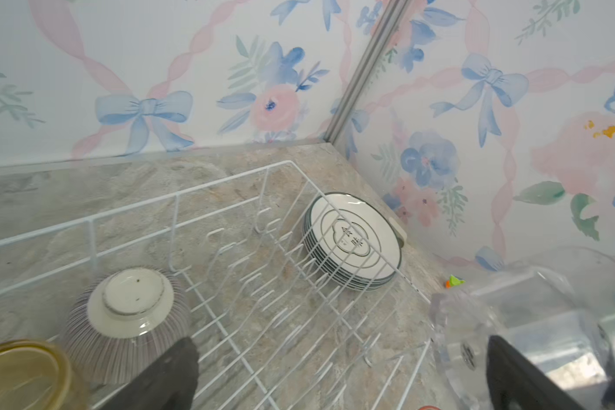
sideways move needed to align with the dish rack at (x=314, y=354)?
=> left by 0.034 meters
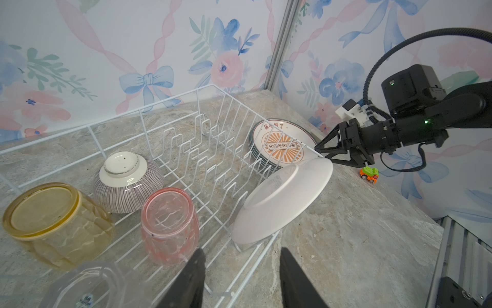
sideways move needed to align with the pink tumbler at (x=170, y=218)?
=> left by 0.088 meters
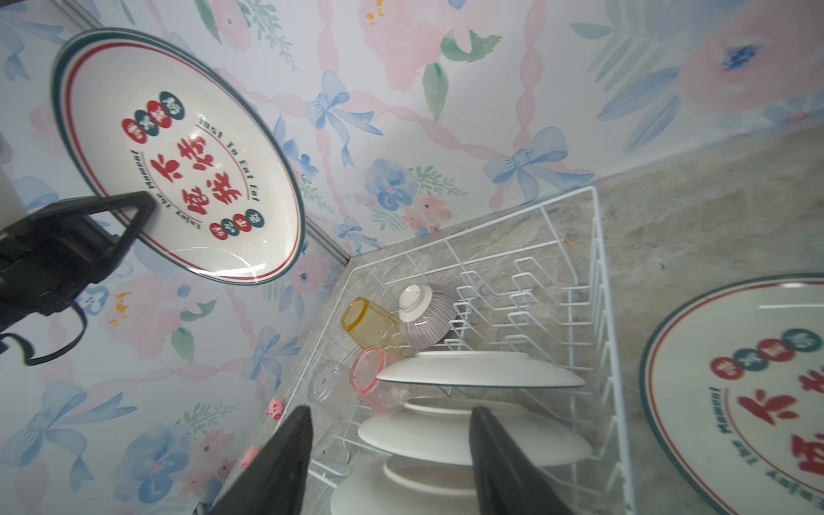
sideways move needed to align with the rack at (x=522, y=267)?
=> right by 0.217 meters
